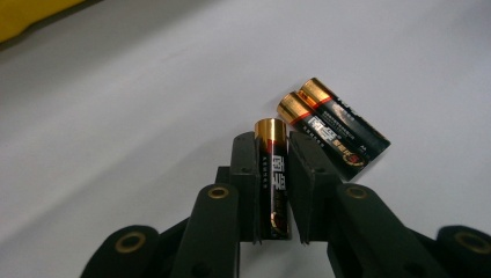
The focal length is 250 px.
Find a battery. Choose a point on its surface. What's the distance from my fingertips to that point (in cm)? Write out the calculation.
Where the fingertips would meet: pixel (268, 153), depth ~ 11.2 cm
Battery: pixel (270, 127), depth ~ 9.8 cm
Forward = object depth - fingertip depth = 9.8 - 11.2 = -1.4 cm
Right of the fingertips ~ -0.1 cm
Down from the fingertips ~ -1.1 cm
Straight-line distance = sqrt(forward**2 + right**2 + down**2) = sqrt((-1.4)**2 + (-0.1)**2 + (-1.1)**2) = 1.8 cm
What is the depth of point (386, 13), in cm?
16.6
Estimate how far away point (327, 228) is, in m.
0.075
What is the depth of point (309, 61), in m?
0.148
